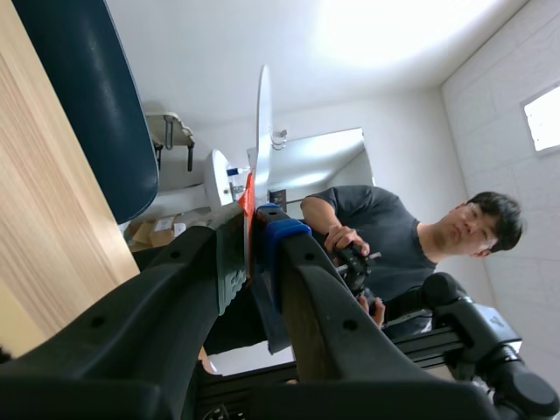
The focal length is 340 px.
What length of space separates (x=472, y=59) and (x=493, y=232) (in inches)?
65.61

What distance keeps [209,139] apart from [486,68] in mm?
1918

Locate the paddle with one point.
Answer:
[263, 115]

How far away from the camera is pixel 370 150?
2.599 m

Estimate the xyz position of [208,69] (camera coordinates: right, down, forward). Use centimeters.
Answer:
(-41.0, -74.0, 181.8)

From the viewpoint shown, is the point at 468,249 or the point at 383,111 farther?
the point at 383,111

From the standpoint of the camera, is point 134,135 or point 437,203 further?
point 437,203

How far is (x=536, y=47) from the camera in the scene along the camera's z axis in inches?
67.66

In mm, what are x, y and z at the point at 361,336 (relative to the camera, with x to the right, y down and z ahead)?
(14, 24, 64)

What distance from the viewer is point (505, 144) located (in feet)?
6.821

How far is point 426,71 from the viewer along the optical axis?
2331 millimetres

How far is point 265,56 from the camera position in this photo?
179.5 centimetres

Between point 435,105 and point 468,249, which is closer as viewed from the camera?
point 468,249

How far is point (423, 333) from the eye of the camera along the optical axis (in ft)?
2.688

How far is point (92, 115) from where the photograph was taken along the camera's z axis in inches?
20.38

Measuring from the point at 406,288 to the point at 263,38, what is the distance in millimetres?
1301

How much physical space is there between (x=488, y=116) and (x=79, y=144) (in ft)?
7.781

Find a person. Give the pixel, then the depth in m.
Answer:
(394,246), 1.140 m

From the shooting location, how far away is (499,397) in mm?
692
